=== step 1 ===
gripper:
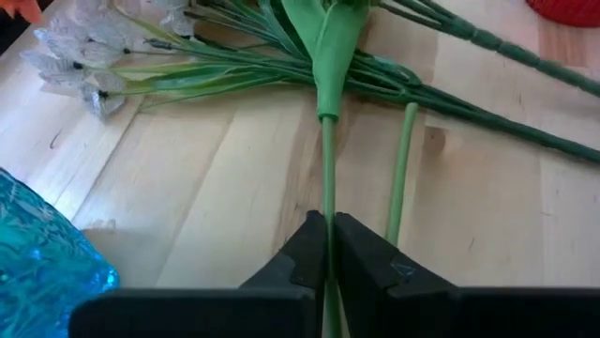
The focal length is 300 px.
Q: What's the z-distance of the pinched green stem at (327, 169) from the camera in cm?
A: approximately 11.3 cm
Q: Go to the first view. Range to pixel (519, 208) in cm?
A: approximately 10.7 cm
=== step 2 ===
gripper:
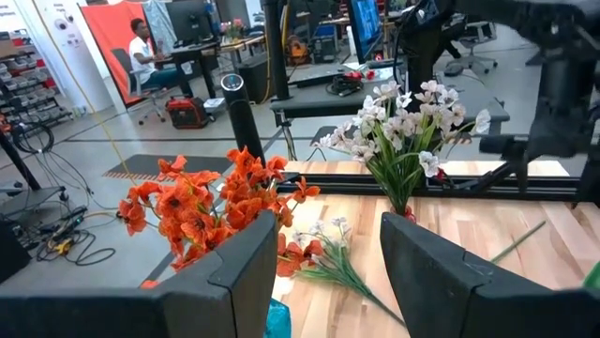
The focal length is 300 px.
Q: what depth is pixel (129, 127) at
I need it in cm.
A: approximately 434.8 cm
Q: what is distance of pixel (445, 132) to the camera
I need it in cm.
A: approximately 42.0 cm
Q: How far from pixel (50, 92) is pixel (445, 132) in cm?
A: approximately 623.9 cm
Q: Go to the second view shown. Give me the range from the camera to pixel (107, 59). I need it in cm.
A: approximately 471.8 cm
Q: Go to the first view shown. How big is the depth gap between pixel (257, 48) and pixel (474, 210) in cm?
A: approximately 5.1 cm
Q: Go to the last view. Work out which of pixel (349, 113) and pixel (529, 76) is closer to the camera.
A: pixel (349, 113)
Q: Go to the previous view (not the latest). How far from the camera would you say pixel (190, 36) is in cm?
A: approximately 16.5 cm
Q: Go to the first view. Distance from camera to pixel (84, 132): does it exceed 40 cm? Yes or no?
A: no
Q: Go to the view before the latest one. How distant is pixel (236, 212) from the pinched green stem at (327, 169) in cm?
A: approximately 4.0 cm
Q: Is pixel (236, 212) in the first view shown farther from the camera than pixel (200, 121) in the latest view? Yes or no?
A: no
